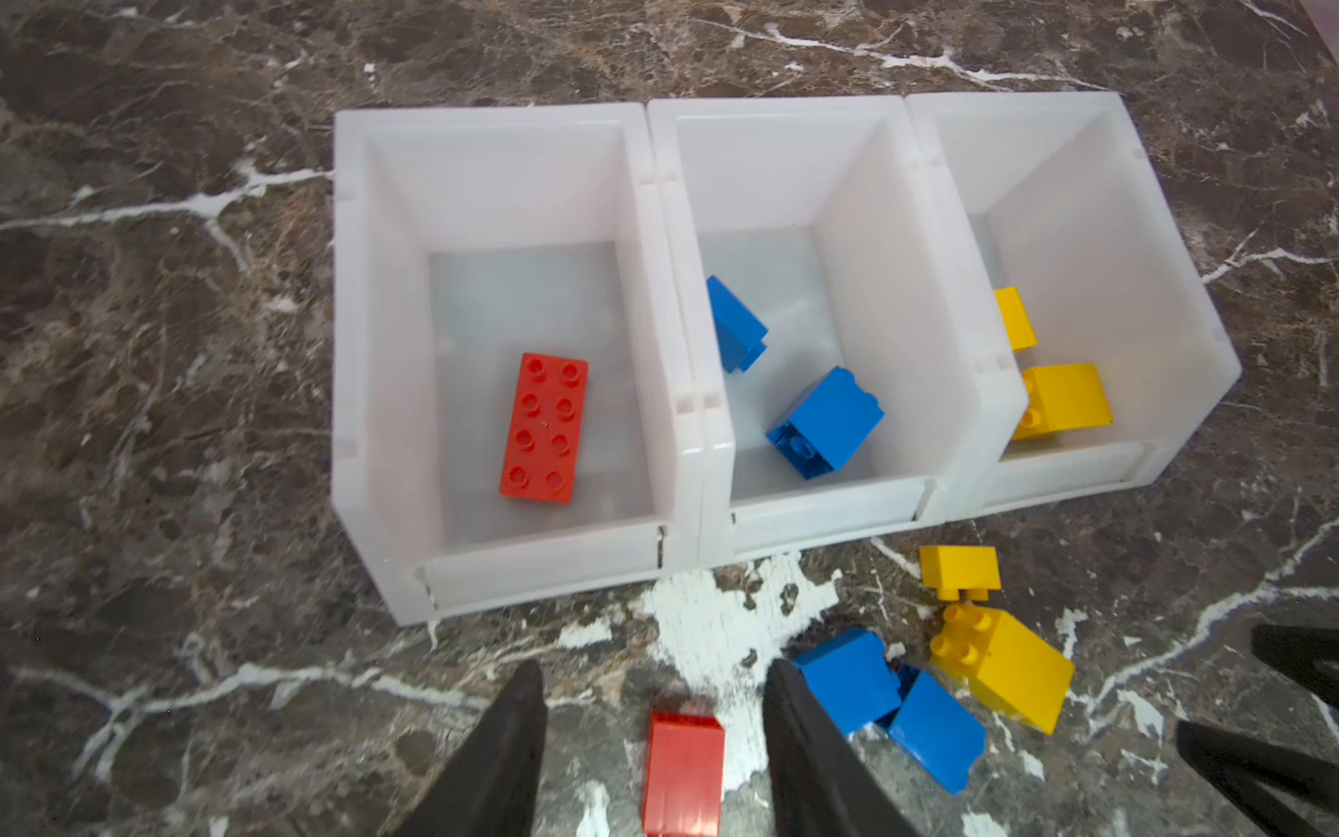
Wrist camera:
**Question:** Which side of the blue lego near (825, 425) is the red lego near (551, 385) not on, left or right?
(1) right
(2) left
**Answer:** 1

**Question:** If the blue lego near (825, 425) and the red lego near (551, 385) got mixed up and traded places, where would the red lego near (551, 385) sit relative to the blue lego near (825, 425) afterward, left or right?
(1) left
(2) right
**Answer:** 2

